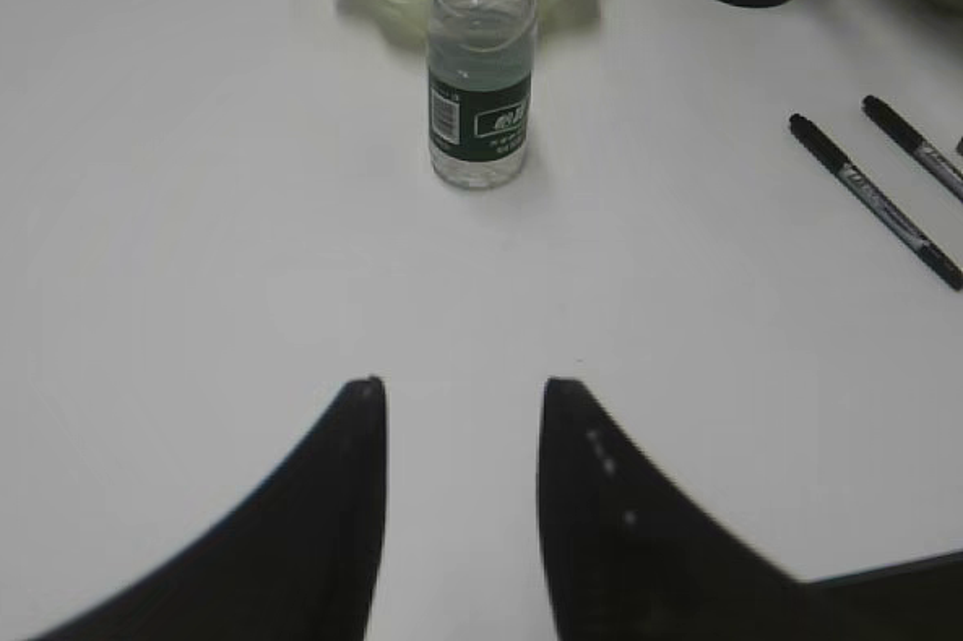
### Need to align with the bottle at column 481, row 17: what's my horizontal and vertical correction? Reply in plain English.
Approximately 14 millimeters right and 30 millimeters up.

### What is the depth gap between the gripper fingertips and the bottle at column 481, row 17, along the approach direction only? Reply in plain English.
About 302 millimeters along the axis.

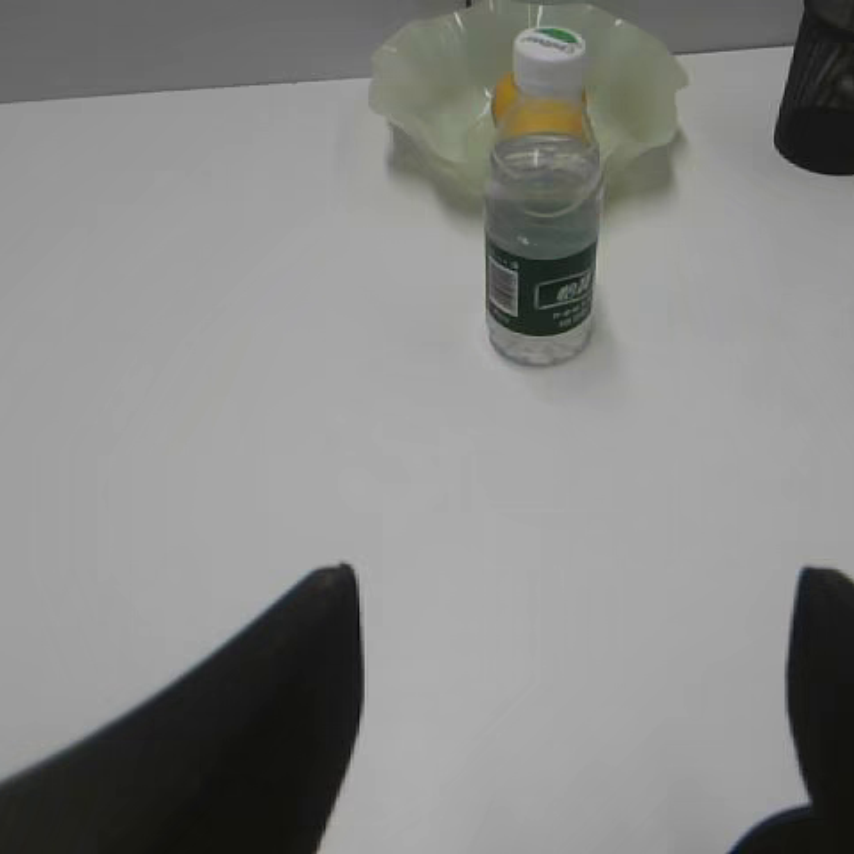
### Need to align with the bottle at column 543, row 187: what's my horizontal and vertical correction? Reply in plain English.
Approximately 9 millimeters left and 21 millimeters up.

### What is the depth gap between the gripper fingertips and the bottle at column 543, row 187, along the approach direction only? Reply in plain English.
About 307 millimeters along the axis.

